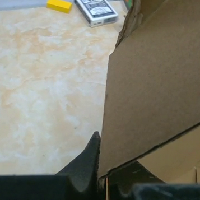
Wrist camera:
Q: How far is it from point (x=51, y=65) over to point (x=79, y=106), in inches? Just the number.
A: 3.9
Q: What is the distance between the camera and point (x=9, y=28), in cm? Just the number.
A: 48.0
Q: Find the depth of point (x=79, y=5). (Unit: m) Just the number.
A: 0.536
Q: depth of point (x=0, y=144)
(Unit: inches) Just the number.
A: 13.5
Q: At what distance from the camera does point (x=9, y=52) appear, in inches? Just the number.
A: 17.4
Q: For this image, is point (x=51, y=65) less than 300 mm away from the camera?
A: No.
